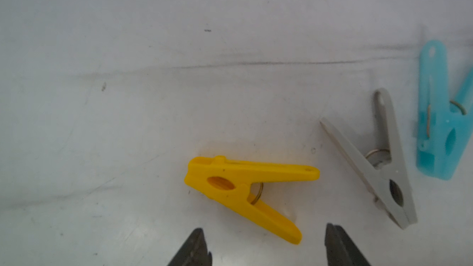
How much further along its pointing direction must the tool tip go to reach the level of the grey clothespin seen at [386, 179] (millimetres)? The forward offset of the grey clothespin seen at [386, 179] from the gripper's fingertips along the tool axis is 18 mm.
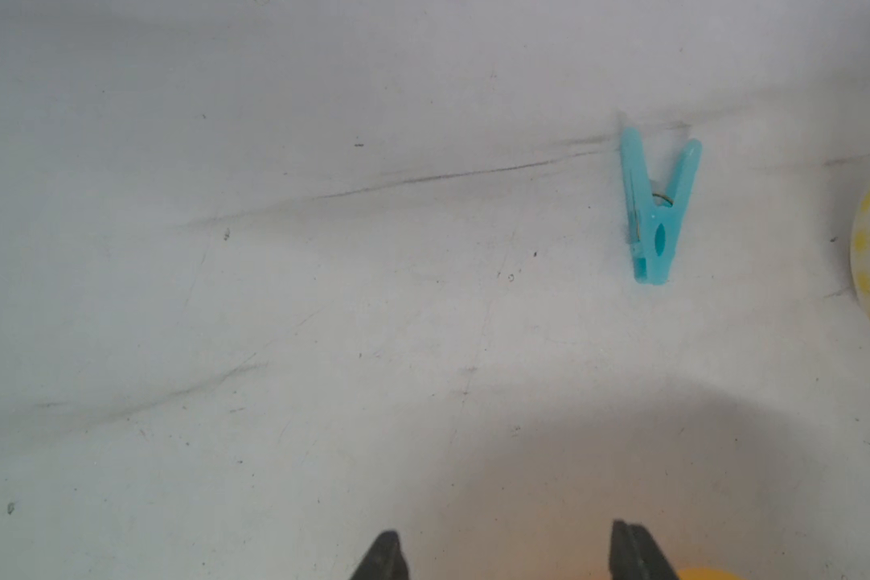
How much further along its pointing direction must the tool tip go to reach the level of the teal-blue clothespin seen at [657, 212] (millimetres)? The forward offset of the teal-blue clothespin seen at [657, 212] from the gripper's fingertips along the tool axis is 129 mm.
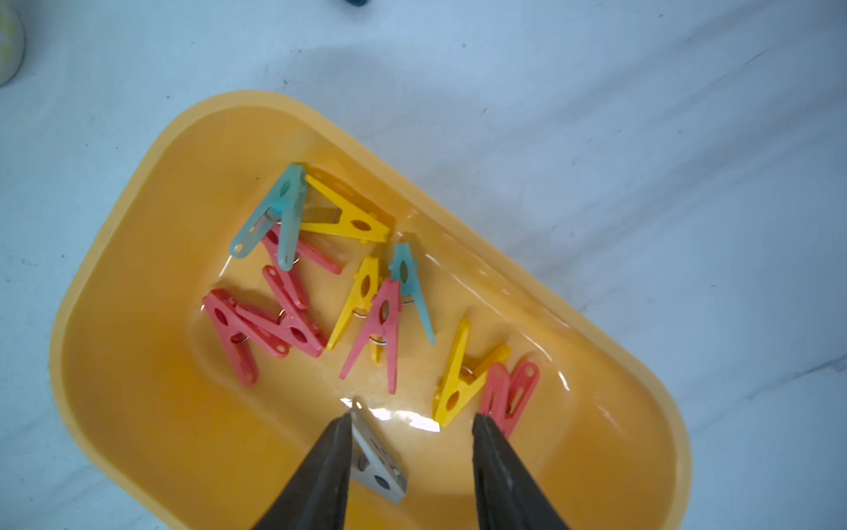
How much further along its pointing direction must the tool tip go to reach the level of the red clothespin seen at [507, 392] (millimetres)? The forward offset of the red clothespin seen at [507, 392] from the gripper's fingertips along the tool axis is 56 mm.
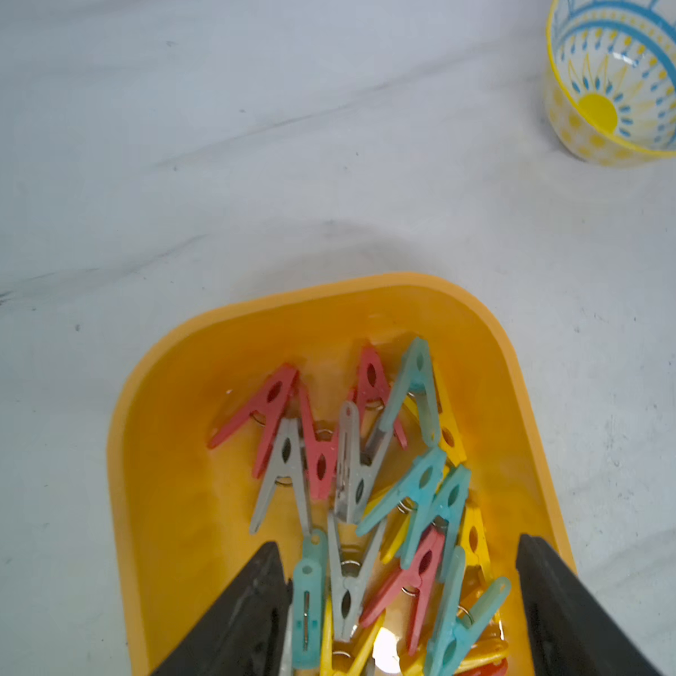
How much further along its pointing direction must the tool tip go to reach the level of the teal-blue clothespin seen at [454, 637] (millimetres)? The forward offset of the teal-blue clothespin seen at [454, 637] from the gripper's fingertips along the tool axis is 39 mm.
